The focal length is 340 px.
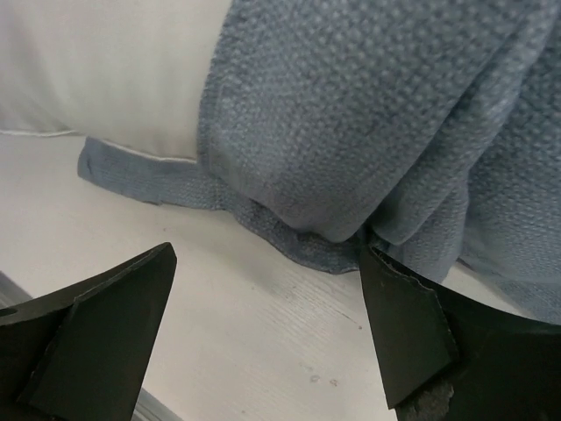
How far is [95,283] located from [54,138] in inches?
11.93

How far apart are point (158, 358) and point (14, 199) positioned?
218mm

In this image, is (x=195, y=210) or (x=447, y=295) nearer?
(x=447, y=295)

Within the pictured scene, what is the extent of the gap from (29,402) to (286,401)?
233mm

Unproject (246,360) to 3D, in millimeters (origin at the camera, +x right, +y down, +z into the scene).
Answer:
(-29, 118, 275)

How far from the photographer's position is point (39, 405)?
7.1 centimetres

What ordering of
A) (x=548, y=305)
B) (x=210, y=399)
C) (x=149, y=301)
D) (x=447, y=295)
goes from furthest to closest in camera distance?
(x=210, y=399) > (x=548, y=305) > (x=149, y=301) > (x=447, y=295)

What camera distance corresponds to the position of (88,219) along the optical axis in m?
0.32

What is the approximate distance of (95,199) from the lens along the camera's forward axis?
31.7cm

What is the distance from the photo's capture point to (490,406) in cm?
6.3

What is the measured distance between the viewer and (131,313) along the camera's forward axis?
0.352 ft

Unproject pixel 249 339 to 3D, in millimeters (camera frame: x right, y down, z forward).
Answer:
(-27, 102, 276)

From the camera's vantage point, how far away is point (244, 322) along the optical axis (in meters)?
0.28

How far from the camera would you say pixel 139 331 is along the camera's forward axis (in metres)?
0.11

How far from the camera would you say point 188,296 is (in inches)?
11.44

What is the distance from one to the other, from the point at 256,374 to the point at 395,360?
19.5cm

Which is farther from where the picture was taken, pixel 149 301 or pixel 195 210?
pixel 195 210

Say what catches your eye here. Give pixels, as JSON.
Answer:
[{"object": "pillow", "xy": [105, 70]}, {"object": "pillowcase", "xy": [368, 114]}]
